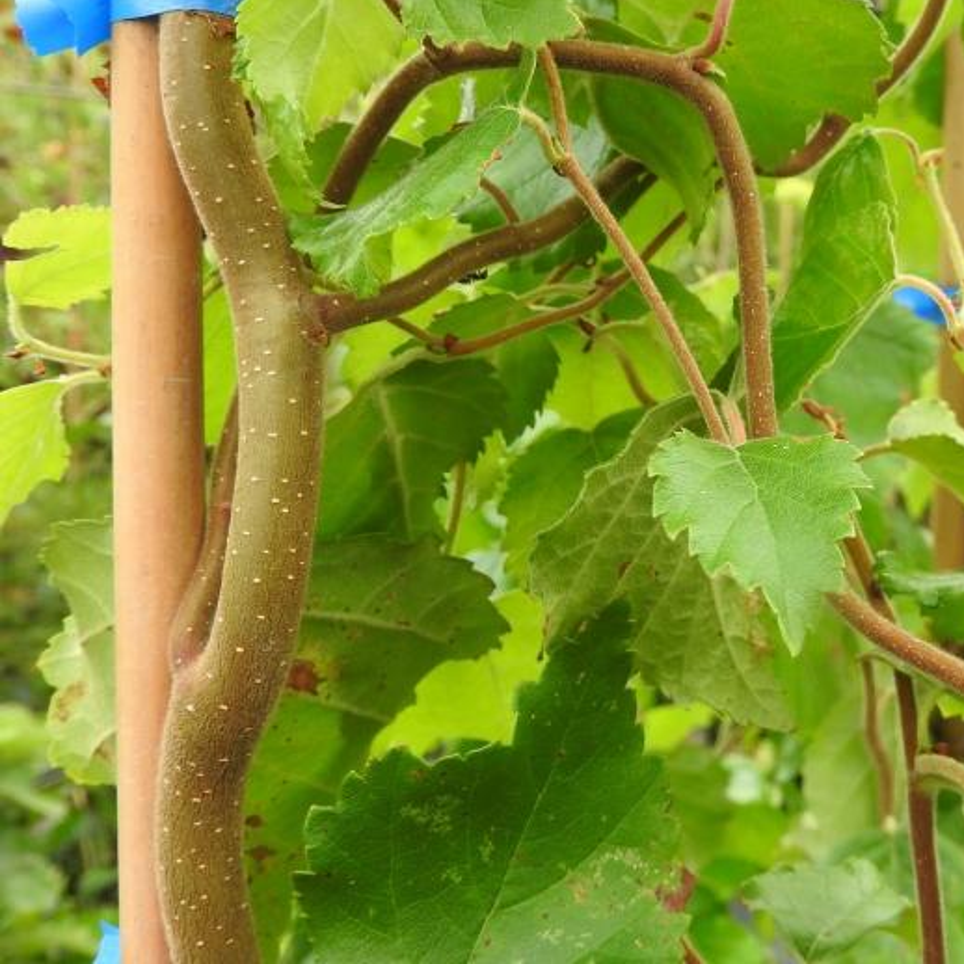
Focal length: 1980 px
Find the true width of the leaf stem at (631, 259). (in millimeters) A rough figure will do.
3 mm

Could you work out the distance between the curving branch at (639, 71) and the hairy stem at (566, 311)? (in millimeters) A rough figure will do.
64 mm

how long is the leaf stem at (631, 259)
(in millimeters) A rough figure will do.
79 mm

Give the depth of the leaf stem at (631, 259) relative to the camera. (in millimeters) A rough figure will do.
363 mm

